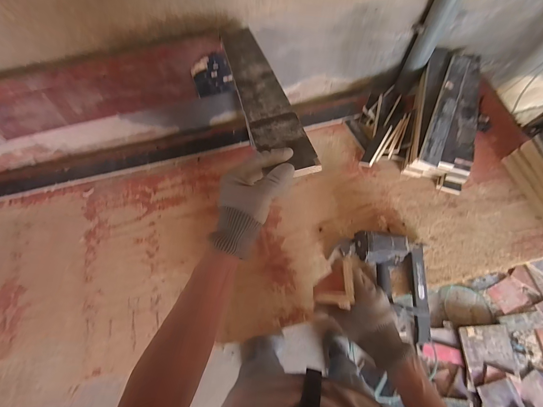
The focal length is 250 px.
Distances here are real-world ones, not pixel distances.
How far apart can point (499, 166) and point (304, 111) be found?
0.767m

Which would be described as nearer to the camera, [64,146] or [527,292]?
[64,146]

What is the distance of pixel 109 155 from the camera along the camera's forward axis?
1.015 metres

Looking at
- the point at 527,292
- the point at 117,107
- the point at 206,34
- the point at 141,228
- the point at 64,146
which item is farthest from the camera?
the point at 527,292

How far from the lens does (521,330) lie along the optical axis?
1277mm

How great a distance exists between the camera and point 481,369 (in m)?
1.192

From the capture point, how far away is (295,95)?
106.8cm

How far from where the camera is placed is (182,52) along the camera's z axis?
0.699m

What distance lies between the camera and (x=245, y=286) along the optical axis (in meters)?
0.810

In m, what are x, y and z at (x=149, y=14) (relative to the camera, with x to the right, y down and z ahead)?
(-0.310, -0.482, 0.659)

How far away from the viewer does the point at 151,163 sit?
1002mm

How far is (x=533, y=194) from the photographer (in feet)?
2.773

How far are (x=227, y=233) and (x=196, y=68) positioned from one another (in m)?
0.612

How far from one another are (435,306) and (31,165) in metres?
1.965

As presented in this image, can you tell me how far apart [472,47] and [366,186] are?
2.400 feet

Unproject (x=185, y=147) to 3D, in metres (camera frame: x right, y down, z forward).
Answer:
(-0.343, -0.220, 1.015)

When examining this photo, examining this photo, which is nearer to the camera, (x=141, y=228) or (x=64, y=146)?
(x=141, y=228)

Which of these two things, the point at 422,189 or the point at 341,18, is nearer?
the point at 341,18

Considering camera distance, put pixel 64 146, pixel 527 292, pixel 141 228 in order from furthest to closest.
pixel 527 292, pixel 64 146, pixel 141 228

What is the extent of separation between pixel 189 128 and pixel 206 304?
0.872 metres

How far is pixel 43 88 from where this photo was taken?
689 mm

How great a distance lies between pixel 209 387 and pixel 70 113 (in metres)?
1.289

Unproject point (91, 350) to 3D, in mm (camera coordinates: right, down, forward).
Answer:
(-538, 442, 753)
